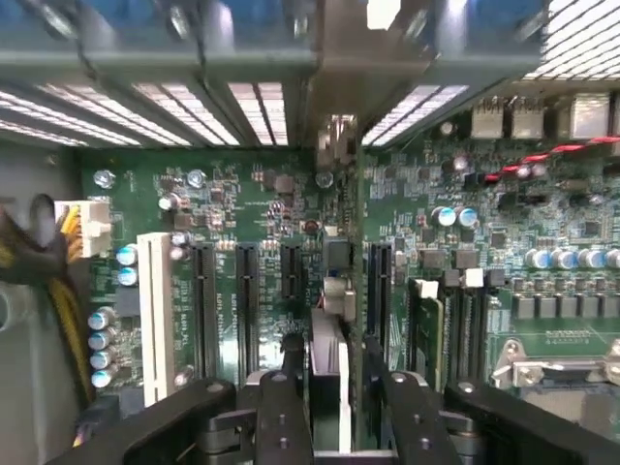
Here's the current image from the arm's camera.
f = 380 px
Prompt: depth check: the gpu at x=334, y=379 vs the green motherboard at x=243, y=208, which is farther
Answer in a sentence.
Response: The green motherboard lies farther out.

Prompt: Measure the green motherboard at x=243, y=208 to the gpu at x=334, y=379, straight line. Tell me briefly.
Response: About 9.1 centimetres, straight-line.

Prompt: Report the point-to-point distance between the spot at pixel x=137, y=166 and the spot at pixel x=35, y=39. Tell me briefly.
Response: Roughly 11.3 centimetres.

